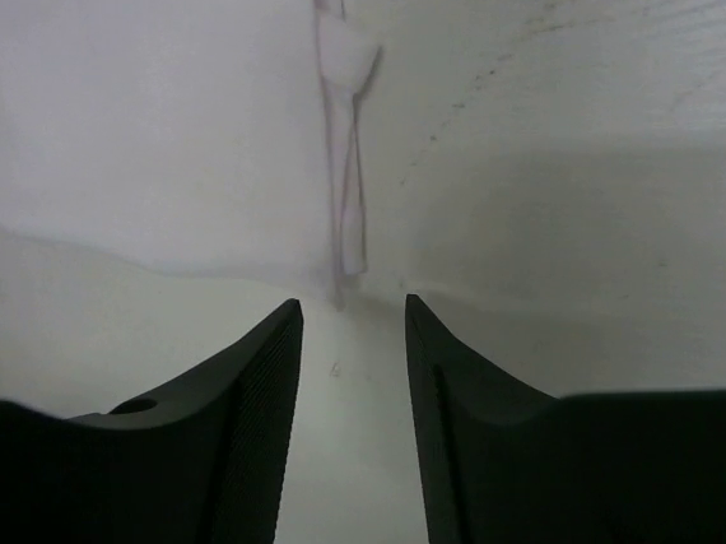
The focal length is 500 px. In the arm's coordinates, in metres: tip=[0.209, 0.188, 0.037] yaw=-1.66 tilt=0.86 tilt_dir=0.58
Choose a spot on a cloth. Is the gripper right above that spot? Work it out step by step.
Cloth: pixel (158, 85)
Where the gripper would land: (390, 289)
Gap right in the picture ≈ -0.111 m
Gap up in the picture ≈ 0.070 m
Picture right, in the arm's axes = (cos(yaw), sin(yaw)) = (cos(-1.66), sin(-1.66)) = (-0.089, -0.996)
Picture up, in the arm's axes = (-sin(yaw), cos(yaw)) = (0.996, -0.089)
Move = gap right × picture right + gap up × picture up = -0.111 × (-0.089, -0.996) + 0.070 × (0.996, -0.089) = (0.080, 0.104) m
Target = tip + move = (0.209, 0.188) + (0.080, 0.104) = (0.289, 0.292) m
Distance to move = √(0.080² + 0.104²) = 0.131 m
Lined up (within 0.02 m)? 0.131 ≥ 0.02, so no
